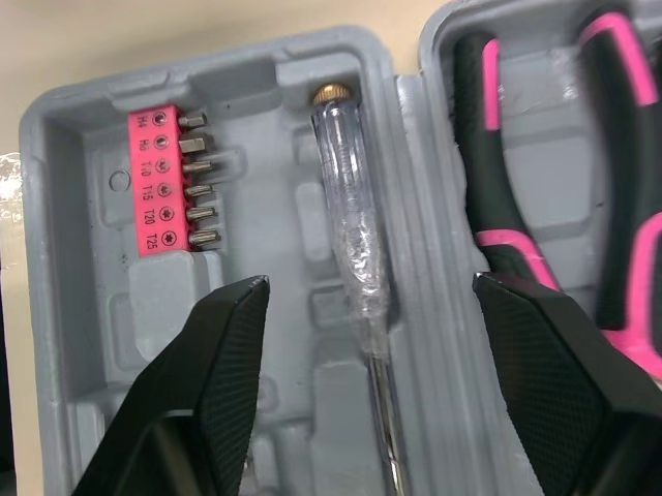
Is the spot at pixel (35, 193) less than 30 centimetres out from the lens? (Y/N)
Y
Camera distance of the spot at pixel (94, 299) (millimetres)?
About 136 millimetres from the camera.
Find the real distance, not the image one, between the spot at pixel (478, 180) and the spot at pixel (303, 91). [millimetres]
approx 60 millimetres
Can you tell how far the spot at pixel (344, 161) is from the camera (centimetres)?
The camera is 12.5 centimetres from the spot at pixel (344, 161).
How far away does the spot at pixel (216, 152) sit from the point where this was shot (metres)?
Maybe 0.134 metres.
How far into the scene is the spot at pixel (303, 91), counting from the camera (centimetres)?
12.7 centimetres, roughly.
